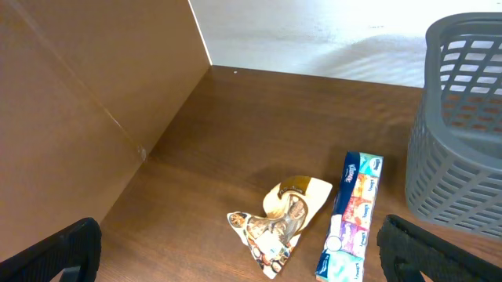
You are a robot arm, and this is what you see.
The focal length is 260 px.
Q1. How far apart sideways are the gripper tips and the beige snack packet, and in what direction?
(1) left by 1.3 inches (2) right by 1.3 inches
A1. (2) right by 1.3 inches

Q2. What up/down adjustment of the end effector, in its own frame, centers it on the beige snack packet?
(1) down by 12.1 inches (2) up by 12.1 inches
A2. (1) down by 12.1 inches

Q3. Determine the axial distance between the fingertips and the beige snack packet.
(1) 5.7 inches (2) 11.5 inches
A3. (2) 11.5 inches

